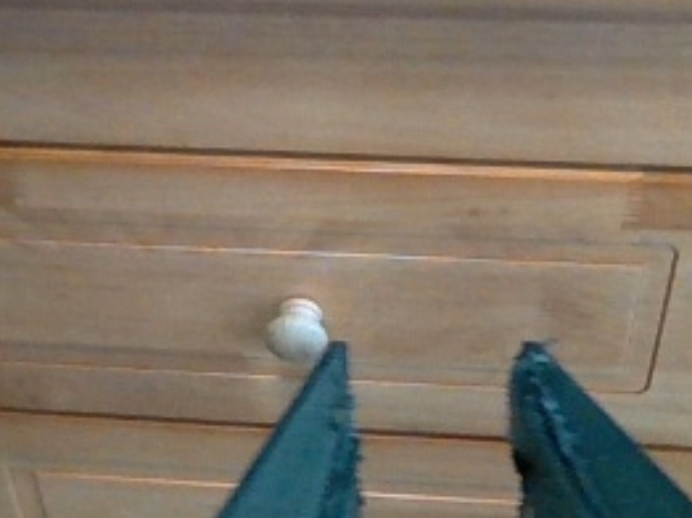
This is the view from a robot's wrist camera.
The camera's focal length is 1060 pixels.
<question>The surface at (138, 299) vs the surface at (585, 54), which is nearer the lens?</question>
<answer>surface at (585, 54)</answer>
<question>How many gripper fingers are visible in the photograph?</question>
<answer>Two gripper fingers are visible.</answer>
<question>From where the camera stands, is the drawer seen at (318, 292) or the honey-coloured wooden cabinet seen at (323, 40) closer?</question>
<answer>honey-coloured wooden cabinet</answer>
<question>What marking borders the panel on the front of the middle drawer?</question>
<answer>A thin grooved line with rounded corners</answer>
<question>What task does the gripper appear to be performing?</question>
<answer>The gripper appears to be approaching a drawer in order to open it.</answer>
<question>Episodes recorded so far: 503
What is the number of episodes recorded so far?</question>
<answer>503 episodes</answer>
